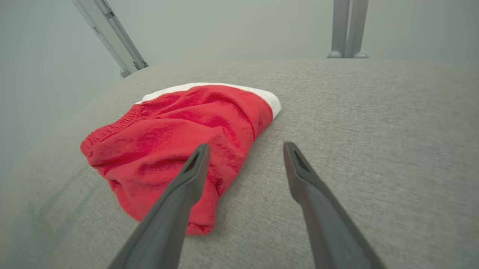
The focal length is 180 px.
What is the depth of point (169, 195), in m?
0.074
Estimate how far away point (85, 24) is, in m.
0.843
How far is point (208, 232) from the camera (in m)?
0.125
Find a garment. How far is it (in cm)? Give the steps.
Position in the image: (217, 114)
Edge pixels: (130, 215), (205, 83)
Size in the image = √((205 - 130)² + (215 - 83)²) = 152 px
Real size ≈ 13.5 cm
Depth = focal length × real size / size in the image = 180 × 13.5 / 152 = 16.0 cm
